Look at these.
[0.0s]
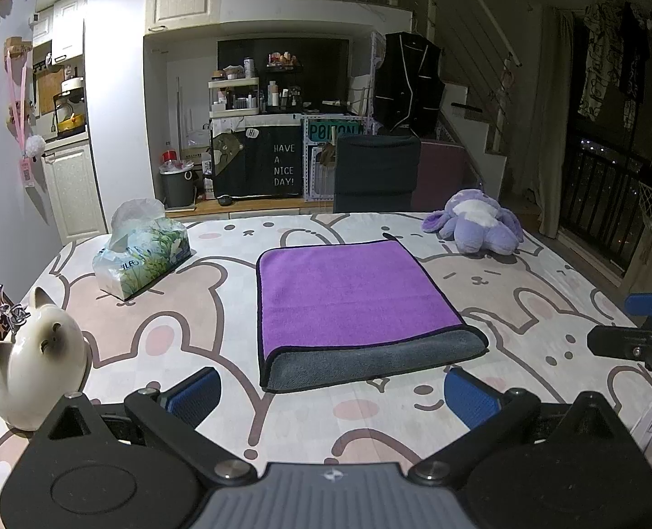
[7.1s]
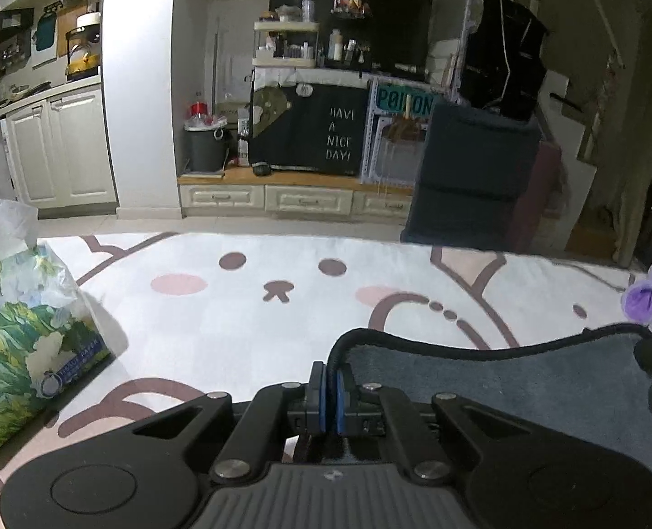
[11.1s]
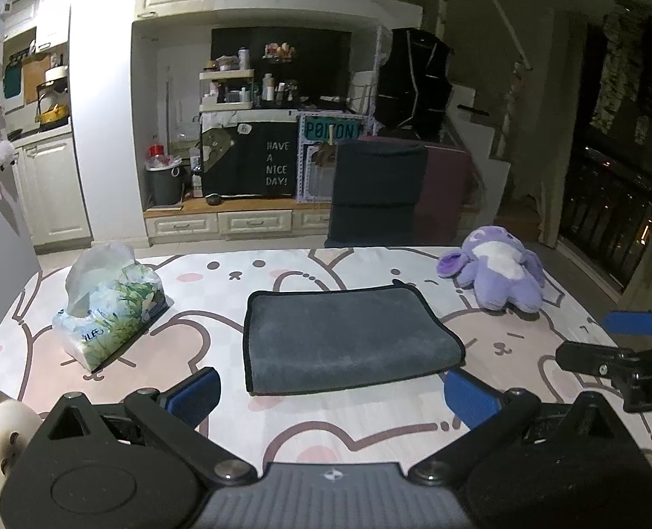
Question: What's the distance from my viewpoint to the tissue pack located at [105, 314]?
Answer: 385 millimeters

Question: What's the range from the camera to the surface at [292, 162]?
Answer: 2088 millimeters

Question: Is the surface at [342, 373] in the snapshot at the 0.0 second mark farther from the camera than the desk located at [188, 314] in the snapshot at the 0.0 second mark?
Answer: no

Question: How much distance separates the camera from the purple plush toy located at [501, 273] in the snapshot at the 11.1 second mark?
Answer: 558 millimeters

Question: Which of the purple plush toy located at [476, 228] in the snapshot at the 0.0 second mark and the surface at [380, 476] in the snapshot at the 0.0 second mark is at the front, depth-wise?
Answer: the surface at [380, 476] in the snapshot at the 0.0 second mark

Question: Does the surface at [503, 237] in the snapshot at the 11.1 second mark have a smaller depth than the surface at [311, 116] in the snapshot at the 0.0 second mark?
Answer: yes

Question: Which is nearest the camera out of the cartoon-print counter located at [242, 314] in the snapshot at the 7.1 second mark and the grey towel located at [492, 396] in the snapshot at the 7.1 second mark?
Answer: the grey towel

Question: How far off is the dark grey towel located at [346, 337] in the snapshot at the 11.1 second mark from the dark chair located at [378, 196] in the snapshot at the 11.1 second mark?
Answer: 932 millimeters

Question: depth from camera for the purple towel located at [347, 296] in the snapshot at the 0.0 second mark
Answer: 517 millimeters

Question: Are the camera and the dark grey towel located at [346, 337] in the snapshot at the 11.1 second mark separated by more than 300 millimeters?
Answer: yes

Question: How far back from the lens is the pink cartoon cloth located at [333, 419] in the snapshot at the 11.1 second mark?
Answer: 367 millimeters

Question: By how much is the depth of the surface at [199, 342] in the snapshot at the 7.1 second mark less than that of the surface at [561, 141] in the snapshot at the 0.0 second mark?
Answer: 2163 millimeters

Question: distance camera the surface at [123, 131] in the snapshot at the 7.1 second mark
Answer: 1541 millimeters

